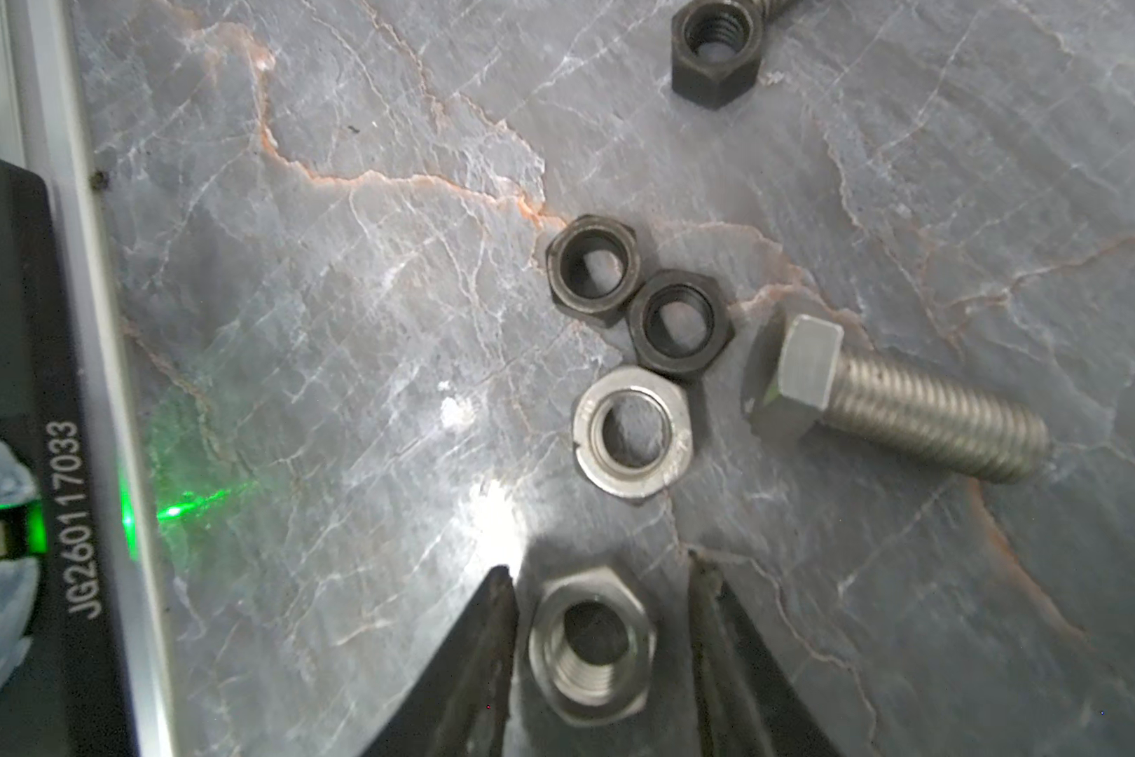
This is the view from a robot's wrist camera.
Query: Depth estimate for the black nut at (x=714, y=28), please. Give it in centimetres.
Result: around 11.6 cm
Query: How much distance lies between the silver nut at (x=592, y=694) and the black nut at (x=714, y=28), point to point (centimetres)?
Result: around 13.9 cm
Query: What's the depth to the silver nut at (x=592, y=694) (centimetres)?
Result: around 9.1 cm
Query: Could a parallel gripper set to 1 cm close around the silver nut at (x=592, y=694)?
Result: no
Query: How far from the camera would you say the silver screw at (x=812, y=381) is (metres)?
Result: around 0.081 m
